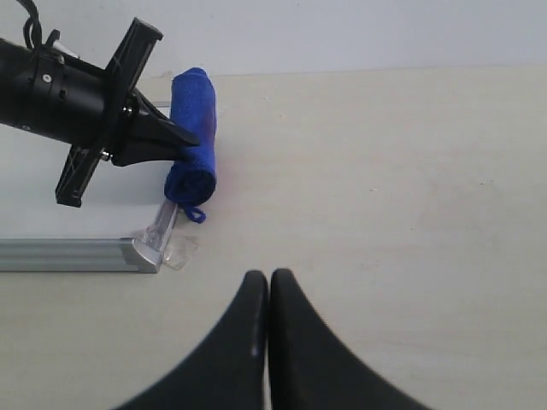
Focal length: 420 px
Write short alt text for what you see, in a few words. Robot gripper at a blue roll on a pale table
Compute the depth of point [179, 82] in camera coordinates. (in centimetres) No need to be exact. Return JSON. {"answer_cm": 46}
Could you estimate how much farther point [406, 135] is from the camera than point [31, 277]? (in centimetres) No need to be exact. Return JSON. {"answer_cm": 14}
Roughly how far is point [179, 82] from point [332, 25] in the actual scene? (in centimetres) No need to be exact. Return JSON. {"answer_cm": 27}
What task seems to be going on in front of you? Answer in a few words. Possibly wiping a white board
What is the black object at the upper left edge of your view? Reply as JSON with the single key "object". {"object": "robot gripper"}
